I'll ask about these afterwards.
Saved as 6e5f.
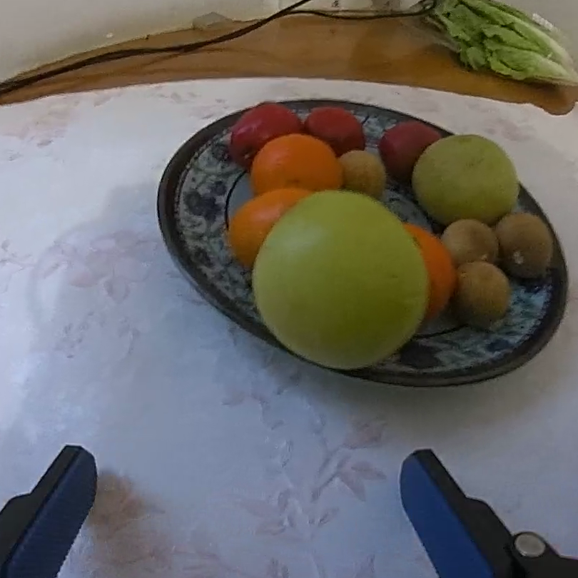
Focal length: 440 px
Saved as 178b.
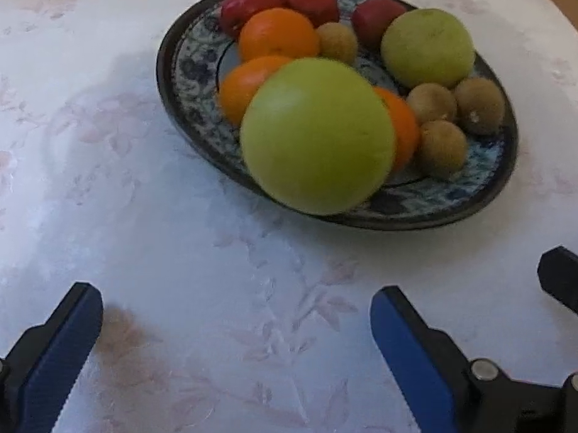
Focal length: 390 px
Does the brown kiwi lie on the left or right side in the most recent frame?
Right.
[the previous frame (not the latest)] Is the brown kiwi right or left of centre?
Right.
